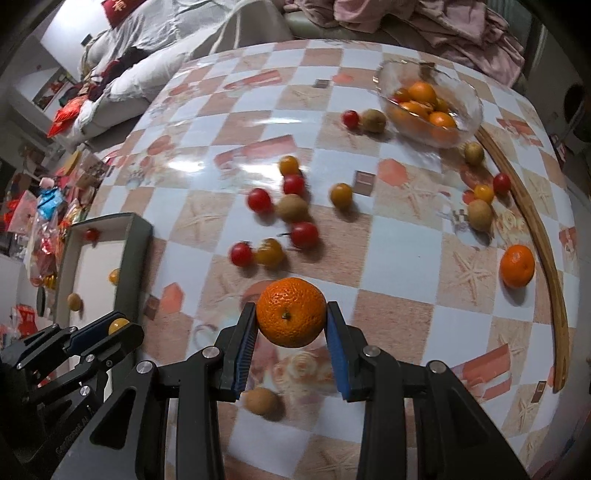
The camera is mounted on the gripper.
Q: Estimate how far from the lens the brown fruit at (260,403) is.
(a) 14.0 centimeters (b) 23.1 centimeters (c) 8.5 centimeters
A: a
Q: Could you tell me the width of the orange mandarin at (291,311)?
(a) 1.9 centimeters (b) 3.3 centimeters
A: b
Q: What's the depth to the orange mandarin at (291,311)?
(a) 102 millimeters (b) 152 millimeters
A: a
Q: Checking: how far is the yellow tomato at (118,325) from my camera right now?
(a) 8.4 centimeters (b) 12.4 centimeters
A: b
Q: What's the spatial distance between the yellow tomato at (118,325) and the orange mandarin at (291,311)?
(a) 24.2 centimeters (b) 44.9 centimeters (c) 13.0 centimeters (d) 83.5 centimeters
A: c
